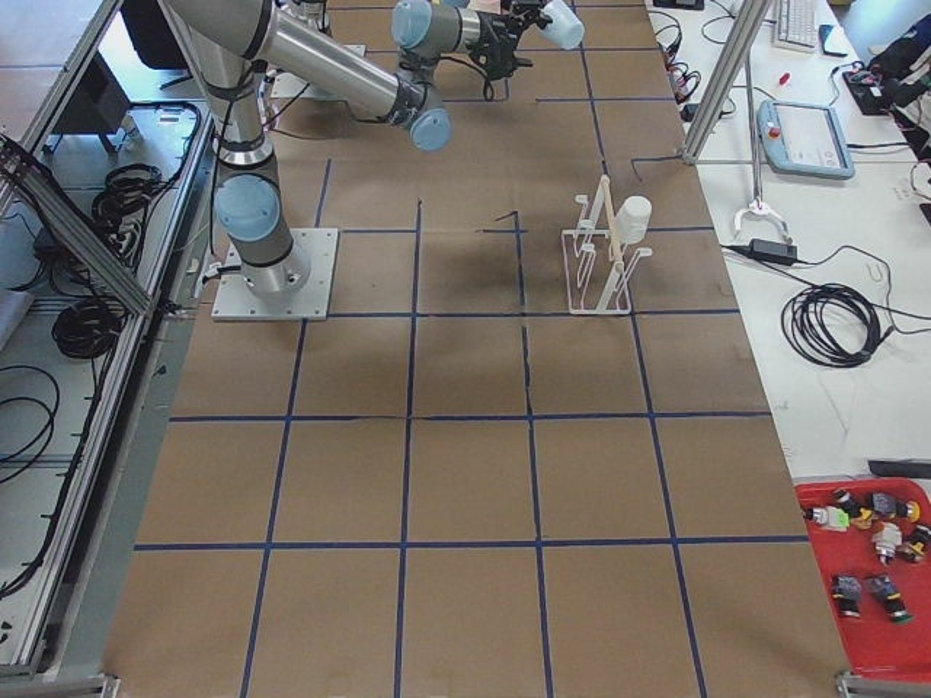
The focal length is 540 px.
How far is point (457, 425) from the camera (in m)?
1.055
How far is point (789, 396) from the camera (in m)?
1.159
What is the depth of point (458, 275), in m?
1.235
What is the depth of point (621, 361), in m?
1.121
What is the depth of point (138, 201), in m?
2.220
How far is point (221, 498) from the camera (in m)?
0.987
